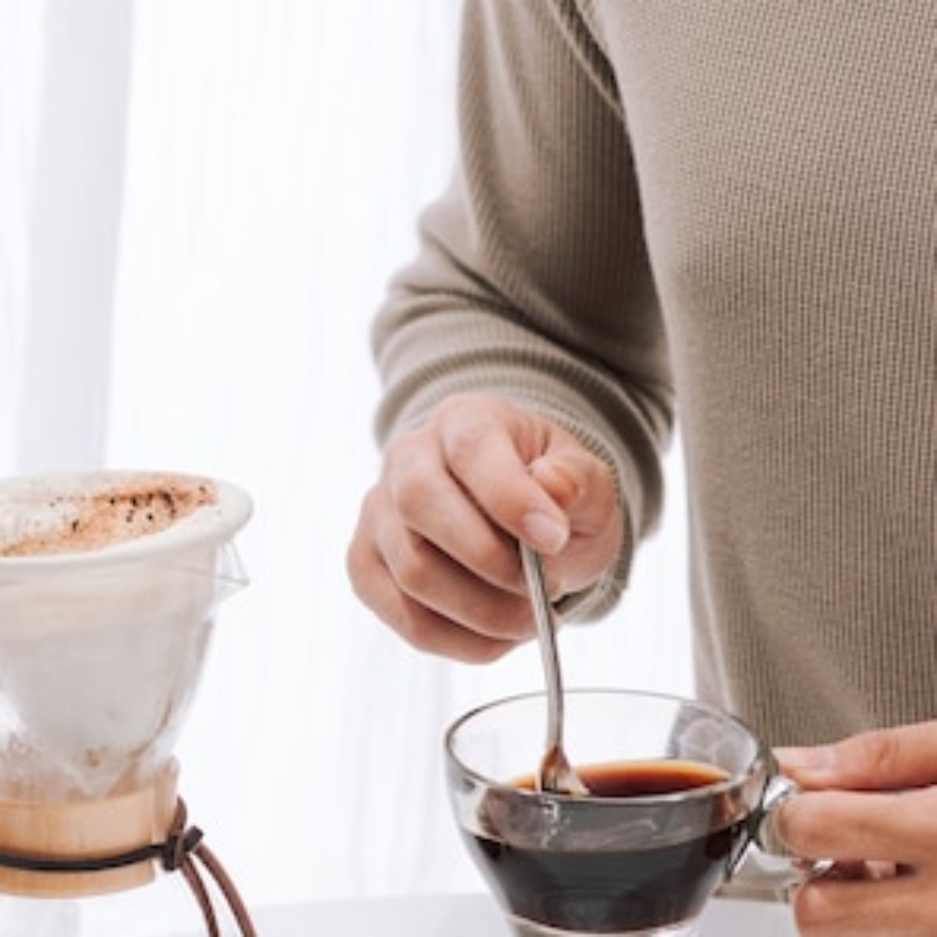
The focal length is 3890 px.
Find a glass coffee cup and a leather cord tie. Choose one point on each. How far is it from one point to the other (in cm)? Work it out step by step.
Glass coffee cup: pixel (615, 827), depth ~ 117.5 cm
Leather cord tie: pixel (201, 884), depth ~ 121.3 cm
Difference in the image plane ~ 12.7 cm
Depth difference = 121.3 - 117.5 = 3.8 cm
Straight-line distance = sqrt(difference in the image plane**2 + depth difference**2) = sqrt(12.7**2 + 3.8**2) = 13.3 cm
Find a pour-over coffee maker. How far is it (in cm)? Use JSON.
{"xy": [64, 764], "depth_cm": 119.3}
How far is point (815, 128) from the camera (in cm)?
143.0
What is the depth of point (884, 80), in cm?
141.8
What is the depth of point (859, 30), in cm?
143.1
